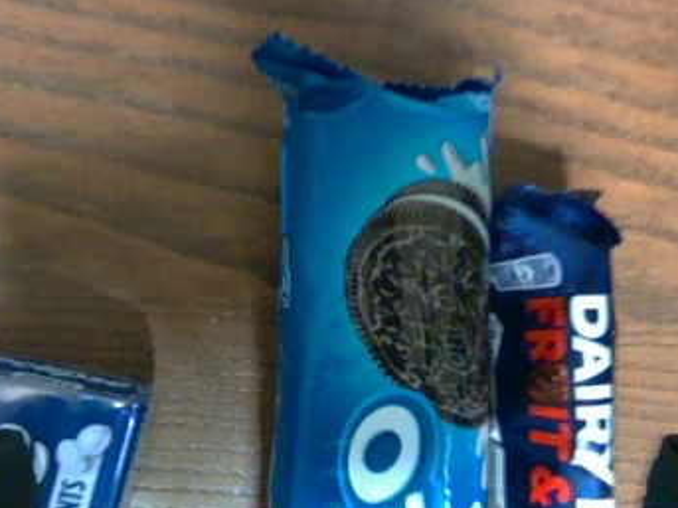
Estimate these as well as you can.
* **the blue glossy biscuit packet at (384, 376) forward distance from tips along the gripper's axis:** 2 centimetres.
